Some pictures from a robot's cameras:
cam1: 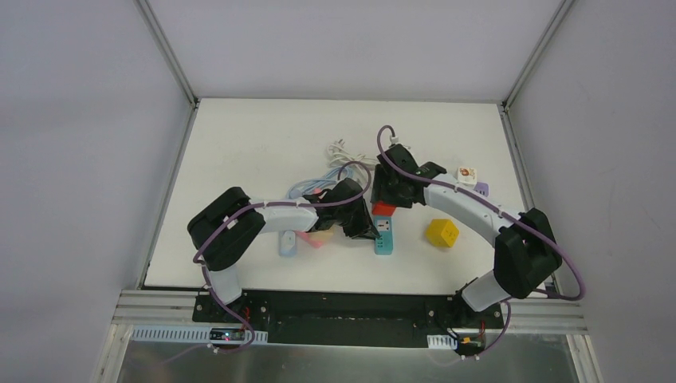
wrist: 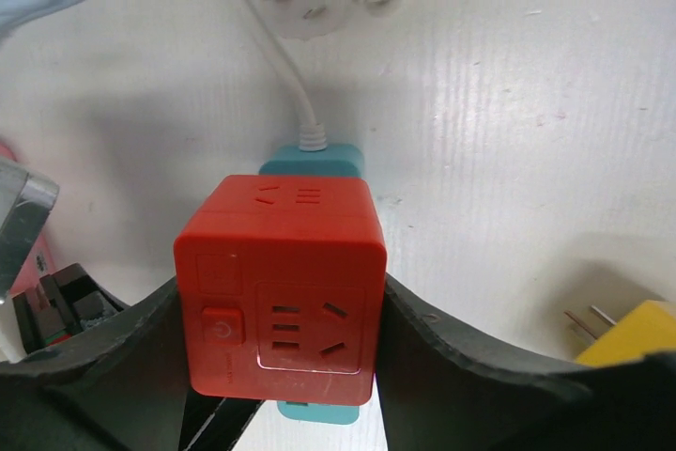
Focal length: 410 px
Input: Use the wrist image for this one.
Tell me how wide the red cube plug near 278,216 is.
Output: 57 mm
